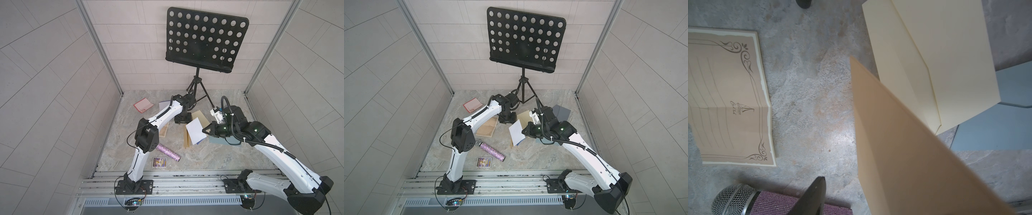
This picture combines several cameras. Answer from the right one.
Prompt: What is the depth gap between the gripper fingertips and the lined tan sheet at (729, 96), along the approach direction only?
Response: 9.5 cm

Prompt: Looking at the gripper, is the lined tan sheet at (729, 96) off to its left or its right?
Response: left

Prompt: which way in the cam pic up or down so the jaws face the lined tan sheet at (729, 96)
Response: up

